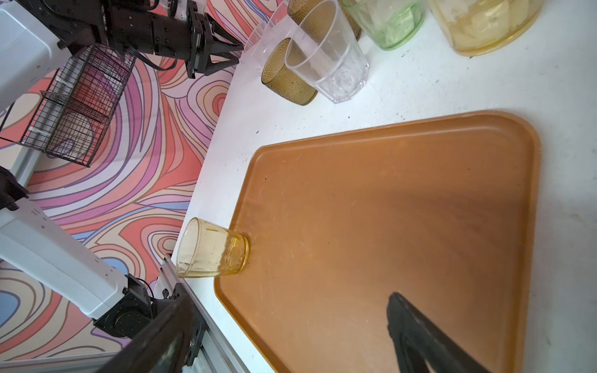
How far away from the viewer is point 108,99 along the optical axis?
1.859 ft

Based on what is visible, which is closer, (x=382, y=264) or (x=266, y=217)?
(x=382, y=264)

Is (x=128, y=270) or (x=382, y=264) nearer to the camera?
(x=382, y=264)

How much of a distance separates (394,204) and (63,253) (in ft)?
1.50

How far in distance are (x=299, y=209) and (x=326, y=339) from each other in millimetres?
142

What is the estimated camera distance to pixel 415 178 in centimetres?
19.4

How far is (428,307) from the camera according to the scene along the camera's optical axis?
159 millimetres

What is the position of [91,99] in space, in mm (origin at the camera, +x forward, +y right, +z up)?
(548, -512, 213)

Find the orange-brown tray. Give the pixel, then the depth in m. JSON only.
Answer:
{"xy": [387, 210], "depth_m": 0.204}

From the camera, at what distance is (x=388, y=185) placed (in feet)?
0.69

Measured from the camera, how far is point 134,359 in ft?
0.20

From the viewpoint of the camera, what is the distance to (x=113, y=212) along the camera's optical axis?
24.27 inches

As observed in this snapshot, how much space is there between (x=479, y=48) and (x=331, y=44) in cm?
13.4

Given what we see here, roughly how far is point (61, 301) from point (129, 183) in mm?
328

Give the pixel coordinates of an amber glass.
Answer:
(211,249)

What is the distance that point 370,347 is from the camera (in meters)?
0.18

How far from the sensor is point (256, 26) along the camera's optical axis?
26.99 inches

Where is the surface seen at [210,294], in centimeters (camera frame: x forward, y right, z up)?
(40.8, -14.8, -19.9)

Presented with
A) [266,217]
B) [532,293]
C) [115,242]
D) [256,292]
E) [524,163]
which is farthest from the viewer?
[115,242]
